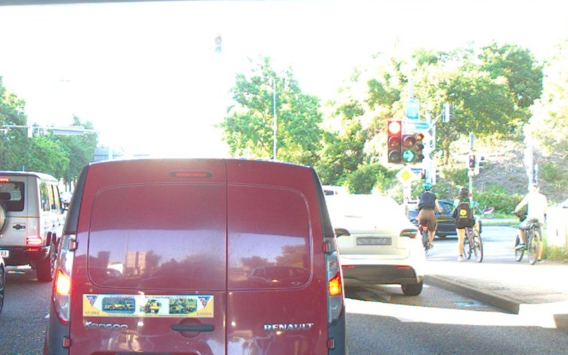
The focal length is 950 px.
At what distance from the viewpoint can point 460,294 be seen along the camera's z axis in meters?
16.1

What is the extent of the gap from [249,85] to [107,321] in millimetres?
69191

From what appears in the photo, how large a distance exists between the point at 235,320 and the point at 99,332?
0.73m

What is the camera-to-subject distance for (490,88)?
7097 cm

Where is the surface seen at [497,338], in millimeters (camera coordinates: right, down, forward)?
(2446, 1775, 11102)

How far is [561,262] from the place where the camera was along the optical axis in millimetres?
20466

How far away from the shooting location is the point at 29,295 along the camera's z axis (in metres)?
14.9

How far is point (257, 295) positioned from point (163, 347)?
57 centimetres

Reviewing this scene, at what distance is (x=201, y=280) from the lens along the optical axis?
5.03m

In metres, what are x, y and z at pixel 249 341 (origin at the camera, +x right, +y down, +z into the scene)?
(-0.19, 0.84, 5.04)

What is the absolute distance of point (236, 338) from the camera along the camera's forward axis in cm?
502

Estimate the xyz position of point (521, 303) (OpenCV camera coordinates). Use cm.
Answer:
(341, 174, 1396)

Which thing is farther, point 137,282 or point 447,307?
point 447,307

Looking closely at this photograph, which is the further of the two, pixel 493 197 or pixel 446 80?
pixel 446 80

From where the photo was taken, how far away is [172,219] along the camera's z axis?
5064 mm

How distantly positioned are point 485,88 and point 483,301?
2268 inches

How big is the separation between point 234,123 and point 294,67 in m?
6.32

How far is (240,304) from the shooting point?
5.06 meters

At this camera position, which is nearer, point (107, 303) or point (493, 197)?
point (107, 303)

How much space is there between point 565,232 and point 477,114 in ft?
164

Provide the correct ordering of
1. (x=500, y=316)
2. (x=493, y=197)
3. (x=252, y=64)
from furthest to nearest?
(x=252, y=64) > (x=493, y=197) > (x=500, y=316)

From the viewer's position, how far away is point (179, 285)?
5.02 metres

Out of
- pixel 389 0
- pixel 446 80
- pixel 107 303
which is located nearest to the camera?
pixel 107 303
